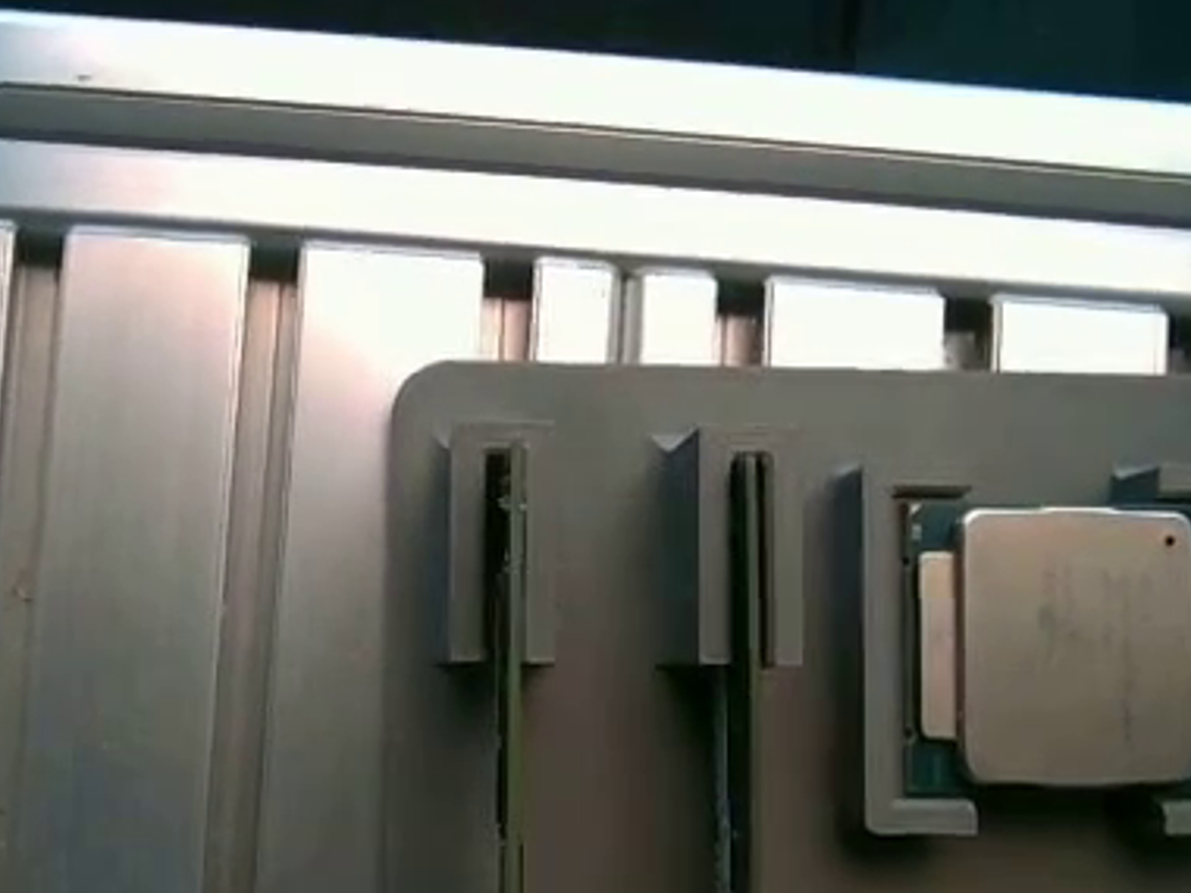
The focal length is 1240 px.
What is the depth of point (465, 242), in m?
0.210
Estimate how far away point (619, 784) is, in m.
0.199
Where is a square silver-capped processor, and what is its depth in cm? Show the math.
Location: (1076, 606)
Edges: (1079, 509), (1079, 784)
Span in pixels = 784 - 509 = 275 px
True span ~ 4.2 cm
Depth = focal length * true span / span in pixels = 1240 * 4.2 / 275 = 18.9 cm
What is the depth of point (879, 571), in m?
0.191
